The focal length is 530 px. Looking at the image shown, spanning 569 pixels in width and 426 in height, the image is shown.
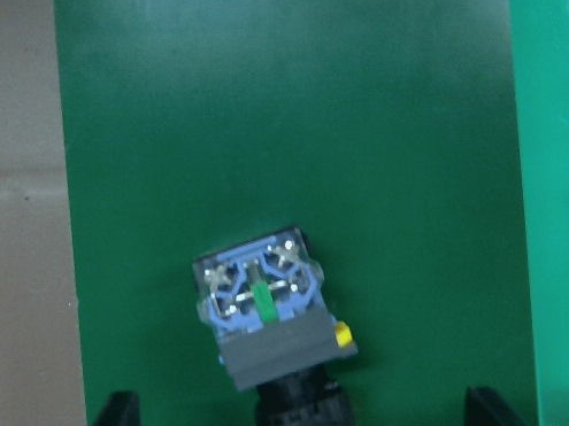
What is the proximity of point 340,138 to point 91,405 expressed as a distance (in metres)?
0.118

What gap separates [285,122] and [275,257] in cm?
4.4

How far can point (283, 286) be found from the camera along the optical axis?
0.155 m

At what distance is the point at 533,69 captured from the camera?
24.4 cm

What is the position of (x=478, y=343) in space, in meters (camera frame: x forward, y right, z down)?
(0.174, 0.062, 0.042)

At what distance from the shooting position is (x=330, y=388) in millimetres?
151

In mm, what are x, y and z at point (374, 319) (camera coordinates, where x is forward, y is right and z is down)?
(173, 29, 34)

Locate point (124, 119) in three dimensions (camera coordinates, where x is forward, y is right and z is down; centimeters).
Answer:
(16.9, -5.1, -3.0)

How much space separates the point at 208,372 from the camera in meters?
0.172

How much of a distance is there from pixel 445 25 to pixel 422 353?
0.105m

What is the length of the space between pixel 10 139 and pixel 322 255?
16.4 centimetres

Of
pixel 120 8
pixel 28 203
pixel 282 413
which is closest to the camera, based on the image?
pixel 282 413

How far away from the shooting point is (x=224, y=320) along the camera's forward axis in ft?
0.488

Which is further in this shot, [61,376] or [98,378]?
[61,376]

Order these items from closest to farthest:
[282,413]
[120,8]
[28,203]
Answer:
[282,413] → [120,8] → [28,203]

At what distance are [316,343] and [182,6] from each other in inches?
4.42

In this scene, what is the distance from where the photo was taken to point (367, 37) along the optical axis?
0.170 metres

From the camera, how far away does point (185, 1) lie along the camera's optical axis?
0.551 ft

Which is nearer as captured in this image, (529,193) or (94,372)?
(94,372)

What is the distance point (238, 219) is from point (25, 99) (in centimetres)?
13.9

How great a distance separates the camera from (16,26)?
0.242 meters

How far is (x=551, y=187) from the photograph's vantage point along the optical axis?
0.245 metres

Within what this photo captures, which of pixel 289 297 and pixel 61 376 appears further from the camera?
pixel 61 376
